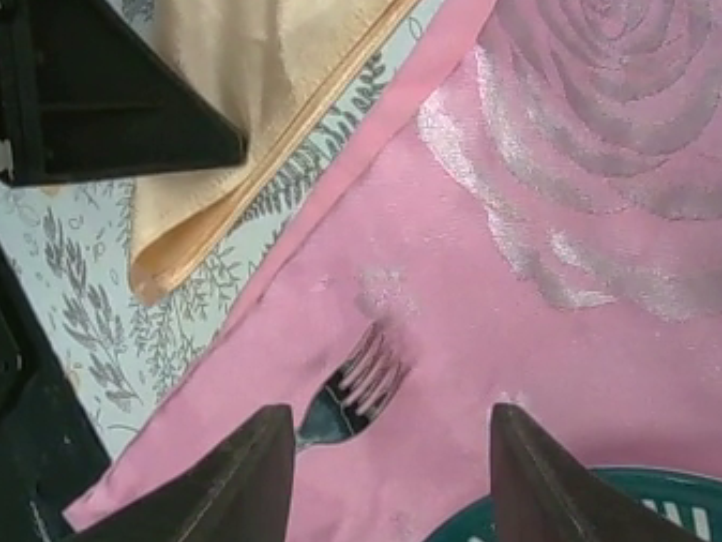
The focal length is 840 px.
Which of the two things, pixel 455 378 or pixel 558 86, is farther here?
pixel 455 378

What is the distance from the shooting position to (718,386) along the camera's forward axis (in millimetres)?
204

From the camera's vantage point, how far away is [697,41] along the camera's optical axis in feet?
0.641

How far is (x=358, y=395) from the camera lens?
0.284m

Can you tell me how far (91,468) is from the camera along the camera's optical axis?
39.8 cm

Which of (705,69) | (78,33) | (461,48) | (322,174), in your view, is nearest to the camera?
(705,69)

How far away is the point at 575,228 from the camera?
228 millimetres

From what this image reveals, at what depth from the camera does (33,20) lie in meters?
0.263

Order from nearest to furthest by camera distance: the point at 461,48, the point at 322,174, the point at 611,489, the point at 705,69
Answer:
the point at 611,489
the point at 705,69
the point at 461,48
the point at 322,174

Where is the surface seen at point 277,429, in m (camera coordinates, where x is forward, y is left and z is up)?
(0.131, 0.013, -0.025)

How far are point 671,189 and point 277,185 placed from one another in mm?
152

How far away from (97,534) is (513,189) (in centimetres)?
17.6

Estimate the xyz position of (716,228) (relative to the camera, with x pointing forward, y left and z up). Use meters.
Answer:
(0.201, -0.087, 0.010)

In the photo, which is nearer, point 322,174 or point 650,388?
point 650,388

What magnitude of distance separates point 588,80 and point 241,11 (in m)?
0.157

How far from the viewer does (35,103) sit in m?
0.260

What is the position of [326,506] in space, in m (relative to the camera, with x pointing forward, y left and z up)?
(0.294, 0.012, -0.083)

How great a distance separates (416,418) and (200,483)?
170 mm

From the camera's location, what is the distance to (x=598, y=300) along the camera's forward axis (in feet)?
0.737

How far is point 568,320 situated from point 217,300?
155 millimetres

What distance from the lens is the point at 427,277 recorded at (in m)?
0.261

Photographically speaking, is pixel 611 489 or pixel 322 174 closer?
pixel 611 489

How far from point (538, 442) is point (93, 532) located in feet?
0.202
